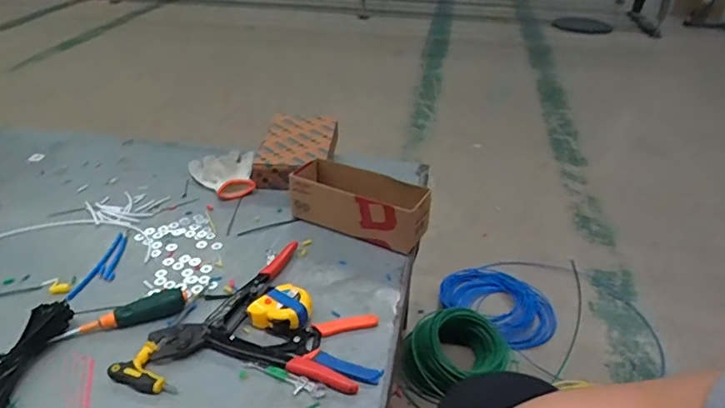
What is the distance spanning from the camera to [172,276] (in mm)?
802

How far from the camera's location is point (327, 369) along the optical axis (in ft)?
2.094

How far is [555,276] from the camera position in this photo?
1.478 m

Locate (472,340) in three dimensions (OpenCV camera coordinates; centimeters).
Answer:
(26.4, 32.6, 126.3)

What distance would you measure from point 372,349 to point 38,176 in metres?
0.806

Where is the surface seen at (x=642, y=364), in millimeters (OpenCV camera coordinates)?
(668, 383, 1262)

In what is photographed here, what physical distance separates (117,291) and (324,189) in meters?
0.348

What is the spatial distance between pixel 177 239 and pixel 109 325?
0.701 feet

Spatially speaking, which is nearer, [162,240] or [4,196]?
[162,240]

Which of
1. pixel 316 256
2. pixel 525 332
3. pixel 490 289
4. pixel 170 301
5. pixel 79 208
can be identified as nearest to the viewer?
pixel 170 301

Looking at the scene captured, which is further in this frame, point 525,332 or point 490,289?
point 490,289

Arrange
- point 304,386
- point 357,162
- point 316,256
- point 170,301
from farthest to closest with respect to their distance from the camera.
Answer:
point 357,162 > point 316,256 > point 170,301 > point 304,386

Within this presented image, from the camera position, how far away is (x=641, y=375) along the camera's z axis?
1.247 m

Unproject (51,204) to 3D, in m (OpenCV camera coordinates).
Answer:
(-0.579, 0.001, 0.982)

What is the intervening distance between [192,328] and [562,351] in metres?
0.923

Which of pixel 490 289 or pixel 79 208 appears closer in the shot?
pixel 79 208

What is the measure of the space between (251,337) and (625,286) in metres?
1.198

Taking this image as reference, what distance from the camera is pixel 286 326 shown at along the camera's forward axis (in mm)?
695

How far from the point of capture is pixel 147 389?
24.26 inches

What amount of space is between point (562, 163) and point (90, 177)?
6.139 ft

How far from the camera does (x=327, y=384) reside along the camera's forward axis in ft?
2.058

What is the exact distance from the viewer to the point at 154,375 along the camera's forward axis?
2.063ft

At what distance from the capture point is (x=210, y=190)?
3.292ft
